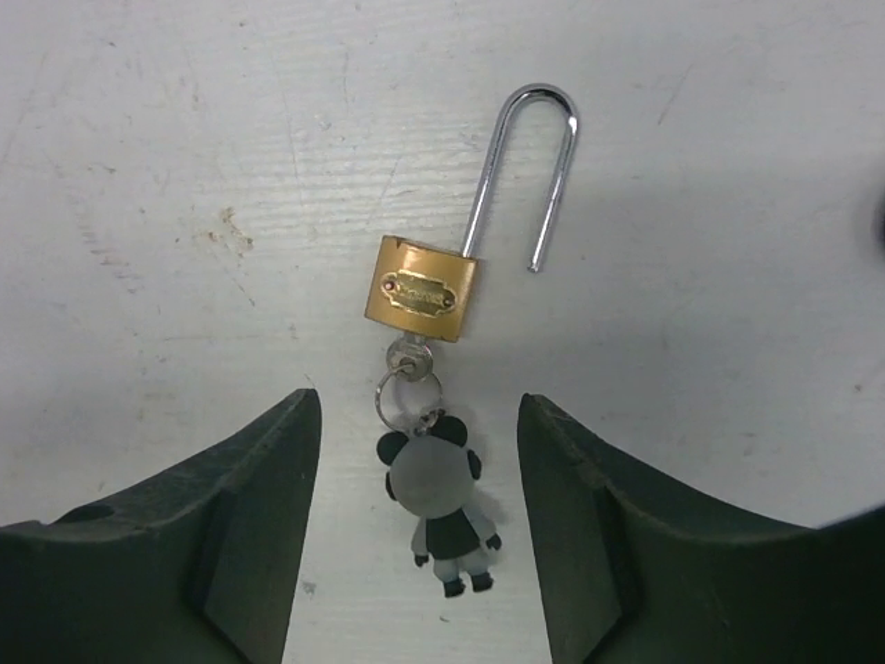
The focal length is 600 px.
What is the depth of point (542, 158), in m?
0.179
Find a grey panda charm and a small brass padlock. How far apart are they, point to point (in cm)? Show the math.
Grey panda charm: at (436, 469), depth ≈ 18.6 cm
Small brass padlock: at (423, 275), depth ≈ 18.0 cm
Difference across the image ≈ 5.9 cm
Depth difference = 18.6 - 18.0 = 0.6 cm
Total distance = sqrt(difference across the image^2 + depth difference^2) = sqrt(5.9^2 + 0.6^2) = 5.9 cm
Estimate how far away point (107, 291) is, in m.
0.206
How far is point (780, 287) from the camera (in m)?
0.176
